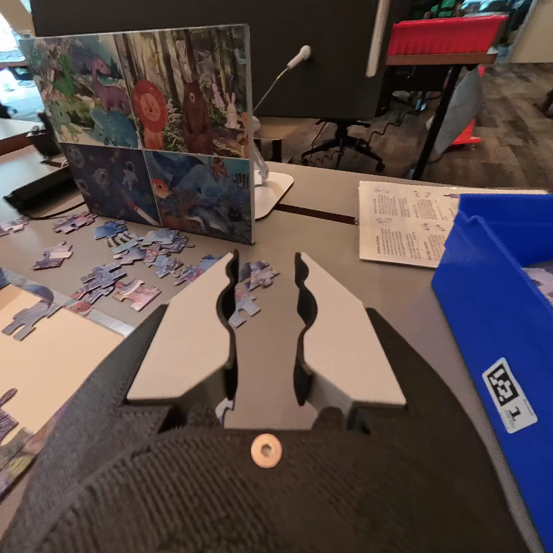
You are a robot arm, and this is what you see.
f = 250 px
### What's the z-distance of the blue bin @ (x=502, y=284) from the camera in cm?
17.8

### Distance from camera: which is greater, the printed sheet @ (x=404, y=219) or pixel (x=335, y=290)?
printed sheet @ (x=404, y=219)

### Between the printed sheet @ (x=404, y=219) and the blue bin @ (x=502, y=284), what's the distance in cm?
22.3

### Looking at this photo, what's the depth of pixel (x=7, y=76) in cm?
356.8

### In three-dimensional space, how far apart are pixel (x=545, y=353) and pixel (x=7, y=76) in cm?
612.5

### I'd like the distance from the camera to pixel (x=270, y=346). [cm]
24.1

